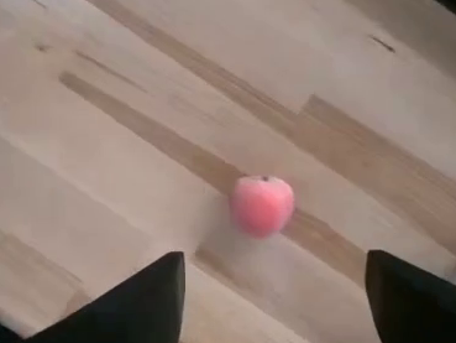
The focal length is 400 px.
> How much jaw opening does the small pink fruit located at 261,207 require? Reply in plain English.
From the image, the width of the small pink fruit located at 261,207 is estimated at 3.2 cm.
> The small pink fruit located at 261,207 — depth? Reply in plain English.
The small pink fruit located at 261,207 appears at a camera distance of 19.7 cm.
